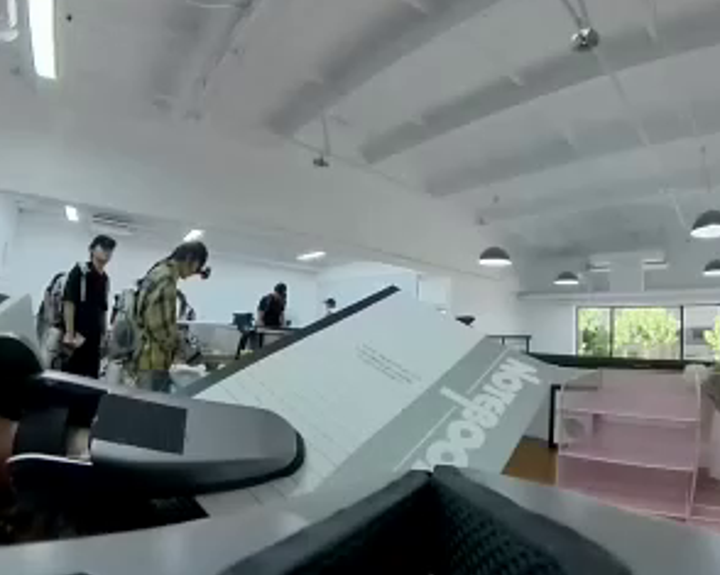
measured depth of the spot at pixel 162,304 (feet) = 8
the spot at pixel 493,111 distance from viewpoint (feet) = 12
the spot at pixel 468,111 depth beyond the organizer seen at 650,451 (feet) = 11
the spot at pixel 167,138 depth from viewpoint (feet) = 14
